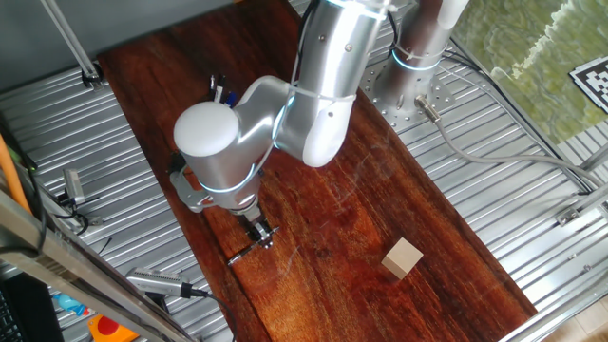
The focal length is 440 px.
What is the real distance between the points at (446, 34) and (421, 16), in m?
0.082
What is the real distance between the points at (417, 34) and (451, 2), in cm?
12.4
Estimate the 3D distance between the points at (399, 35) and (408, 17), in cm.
5.7
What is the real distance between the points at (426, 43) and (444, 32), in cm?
4.4
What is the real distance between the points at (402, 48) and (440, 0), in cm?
18.0
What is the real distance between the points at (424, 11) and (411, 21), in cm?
4.7
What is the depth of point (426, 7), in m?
0.926
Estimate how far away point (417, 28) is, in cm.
98.2
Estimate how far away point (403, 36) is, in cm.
102.9
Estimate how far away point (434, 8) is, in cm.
91.1
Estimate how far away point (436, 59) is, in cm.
105.9
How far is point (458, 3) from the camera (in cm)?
88.9
